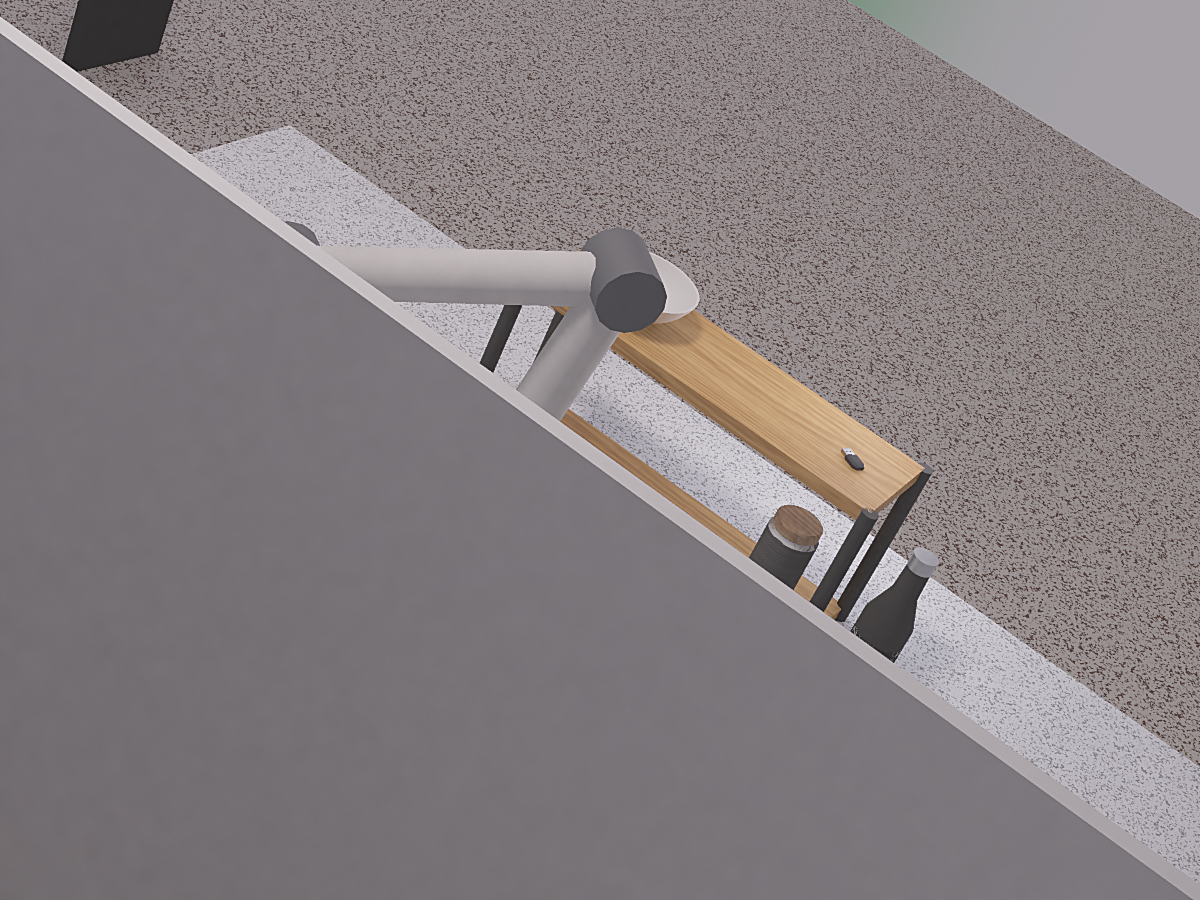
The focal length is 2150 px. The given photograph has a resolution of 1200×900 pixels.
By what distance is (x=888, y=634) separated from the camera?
2.36 meters

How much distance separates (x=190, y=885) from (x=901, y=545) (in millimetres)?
2530

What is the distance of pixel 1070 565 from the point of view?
4511mm

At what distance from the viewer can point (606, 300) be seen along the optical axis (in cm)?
227.0

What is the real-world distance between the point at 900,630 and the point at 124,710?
86.0 cm

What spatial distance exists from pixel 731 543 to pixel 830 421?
220mm

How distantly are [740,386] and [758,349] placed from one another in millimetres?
2291

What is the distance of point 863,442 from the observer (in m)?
2.47

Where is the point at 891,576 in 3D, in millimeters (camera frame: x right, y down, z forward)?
(369, 160, 2719)

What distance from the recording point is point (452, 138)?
4995 millimetres

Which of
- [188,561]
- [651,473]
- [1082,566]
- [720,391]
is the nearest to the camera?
[188,561]

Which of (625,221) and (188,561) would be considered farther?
(625,221)

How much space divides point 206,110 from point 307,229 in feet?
7.79

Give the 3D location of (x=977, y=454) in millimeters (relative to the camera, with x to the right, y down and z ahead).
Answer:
(834, 10, 4744)

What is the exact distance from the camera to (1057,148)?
647.0 cm

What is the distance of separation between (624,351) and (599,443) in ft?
0.81

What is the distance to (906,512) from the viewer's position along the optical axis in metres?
2.50

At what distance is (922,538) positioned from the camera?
4370mm

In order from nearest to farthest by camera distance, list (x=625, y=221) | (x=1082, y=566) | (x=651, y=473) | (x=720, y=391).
(x=720, y=391)
(x=651, y=473)
(x=1082, y=566)
(x=625, y=221)

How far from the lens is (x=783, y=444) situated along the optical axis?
2399 millimetres

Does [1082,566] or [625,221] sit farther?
[625,221]

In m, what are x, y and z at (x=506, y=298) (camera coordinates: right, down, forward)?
(-0.101, -0.163, 2.315)

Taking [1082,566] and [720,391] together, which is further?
[1082,566]
